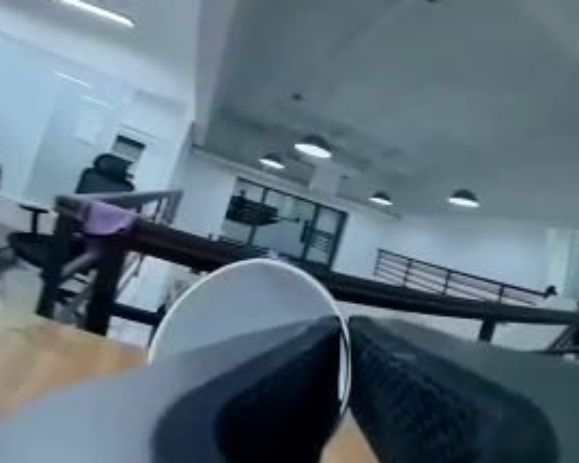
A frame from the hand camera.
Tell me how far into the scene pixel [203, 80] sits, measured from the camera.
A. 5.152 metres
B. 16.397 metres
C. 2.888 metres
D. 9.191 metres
C
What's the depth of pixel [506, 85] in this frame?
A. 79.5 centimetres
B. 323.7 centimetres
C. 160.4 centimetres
B
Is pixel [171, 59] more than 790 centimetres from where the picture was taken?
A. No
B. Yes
A
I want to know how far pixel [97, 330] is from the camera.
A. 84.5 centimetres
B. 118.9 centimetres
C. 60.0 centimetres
A
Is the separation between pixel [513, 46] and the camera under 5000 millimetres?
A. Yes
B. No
A
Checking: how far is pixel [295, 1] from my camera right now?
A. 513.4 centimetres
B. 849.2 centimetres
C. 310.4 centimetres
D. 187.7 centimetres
C
